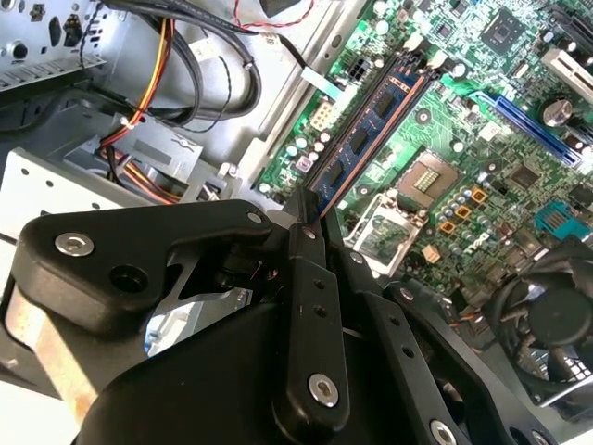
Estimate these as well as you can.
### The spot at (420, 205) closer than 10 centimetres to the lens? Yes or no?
no

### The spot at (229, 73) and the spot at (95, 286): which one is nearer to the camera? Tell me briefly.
The spot at (95, 286) is the nearer one.

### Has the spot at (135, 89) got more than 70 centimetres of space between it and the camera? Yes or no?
no

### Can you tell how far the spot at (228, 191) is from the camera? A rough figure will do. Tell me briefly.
It's about 29 centimetres away.

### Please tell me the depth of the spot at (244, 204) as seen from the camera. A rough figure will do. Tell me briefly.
I'd say 11 centimetres.

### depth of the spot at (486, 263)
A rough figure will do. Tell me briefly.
It's roughly 35 centimetres from the lens.

